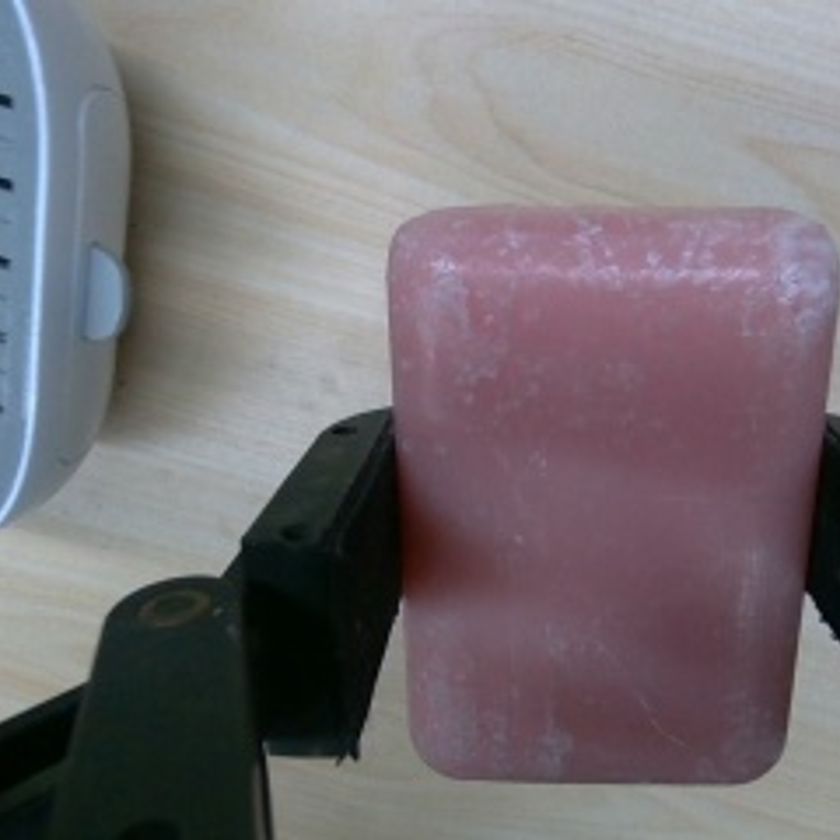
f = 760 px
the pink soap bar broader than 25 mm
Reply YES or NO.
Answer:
YES
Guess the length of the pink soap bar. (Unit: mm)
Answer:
65 mm
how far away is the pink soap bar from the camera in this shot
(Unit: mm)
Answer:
78 mm
